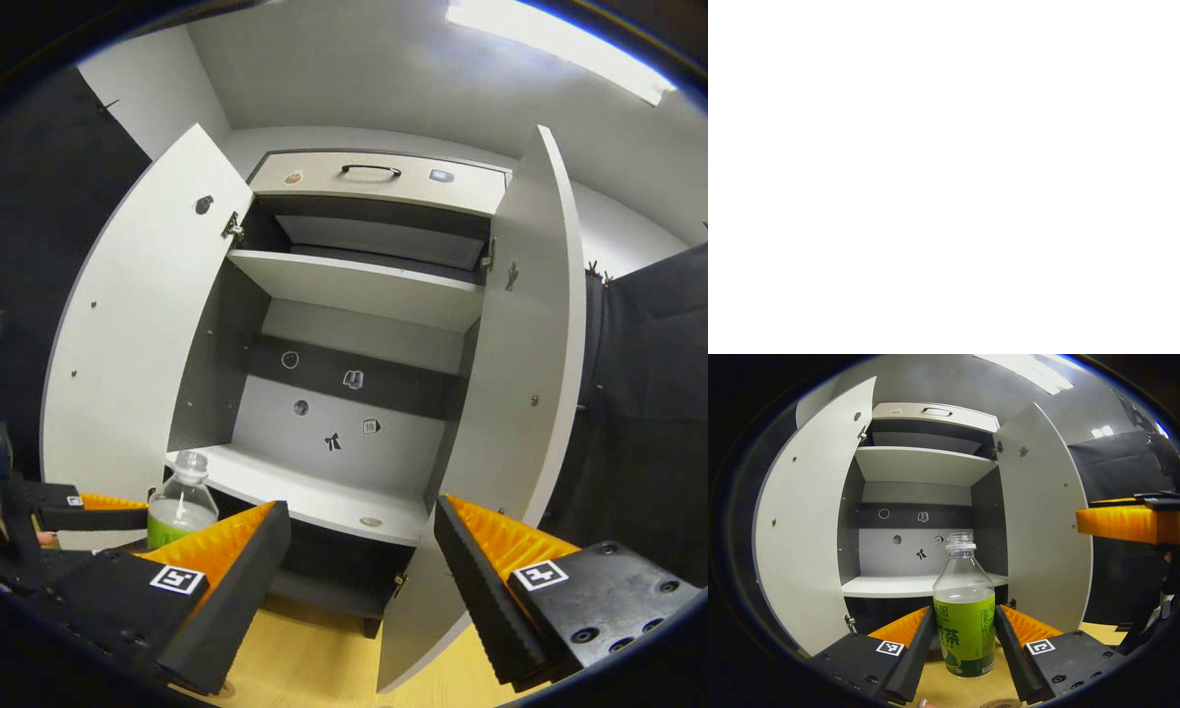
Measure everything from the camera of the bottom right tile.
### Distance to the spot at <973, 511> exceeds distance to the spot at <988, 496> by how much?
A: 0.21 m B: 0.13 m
B

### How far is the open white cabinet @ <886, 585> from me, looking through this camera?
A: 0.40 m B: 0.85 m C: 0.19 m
A

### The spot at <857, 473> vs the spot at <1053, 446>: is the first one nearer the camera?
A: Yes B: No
B

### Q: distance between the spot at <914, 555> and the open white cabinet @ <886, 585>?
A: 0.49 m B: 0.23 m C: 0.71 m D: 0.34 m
B

